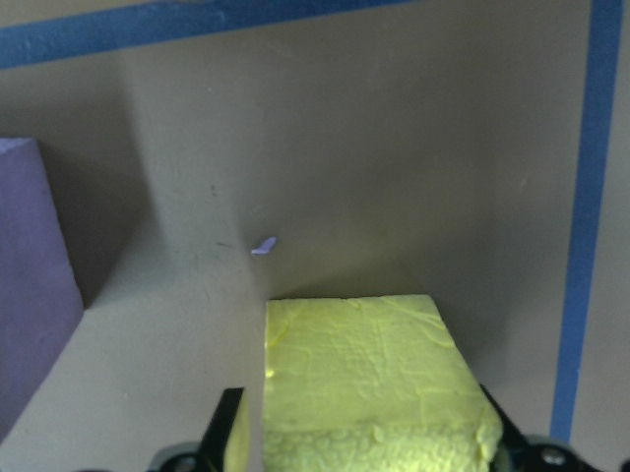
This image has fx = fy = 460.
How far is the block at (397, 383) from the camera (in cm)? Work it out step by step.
Real size ≈ 5.7 cm
Edges: (265, 383), (477, 383)
Apparent size = 477 − 265 = 212 px
Depth = focal length × real size ÷ apparent size = 460 × 5.7 ÷ 212 = 12.4 cm
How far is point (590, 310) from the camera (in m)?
0.18
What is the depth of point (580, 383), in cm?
19.3
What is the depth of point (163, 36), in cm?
12.6
